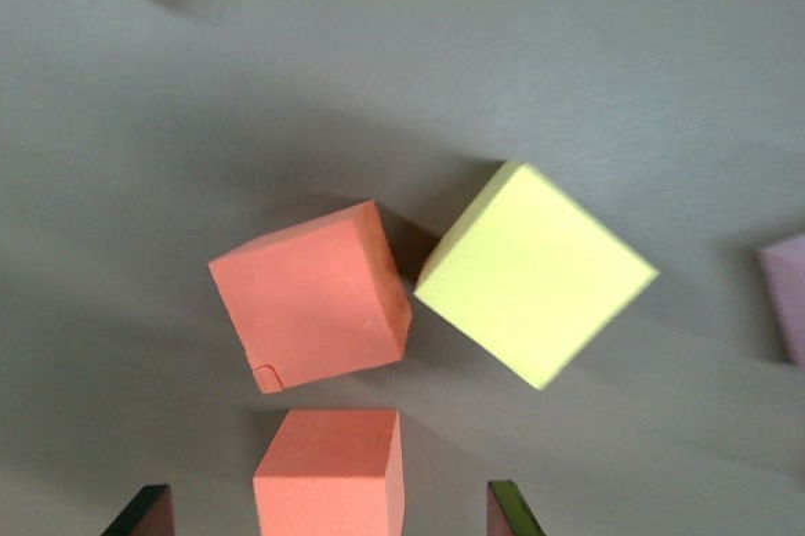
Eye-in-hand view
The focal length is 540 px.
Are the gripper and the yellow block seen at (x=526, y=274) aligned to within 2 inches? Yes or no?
No.
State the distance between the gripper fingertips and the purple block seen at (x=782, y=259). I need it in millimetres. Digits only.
199
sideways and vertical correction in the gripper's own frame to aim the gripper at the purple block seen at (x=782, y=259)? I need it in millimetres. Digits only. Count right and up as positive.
178, 69
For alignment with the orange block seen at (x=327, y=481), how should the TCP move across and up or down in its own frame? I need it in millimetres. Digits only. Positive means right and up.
-5, -24
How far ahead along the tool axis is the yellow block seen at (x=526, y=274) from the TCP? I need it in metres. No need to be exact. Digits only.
0.03
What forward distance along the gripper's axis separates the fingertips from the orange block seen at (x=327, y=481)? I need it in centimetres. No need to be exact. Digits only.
6
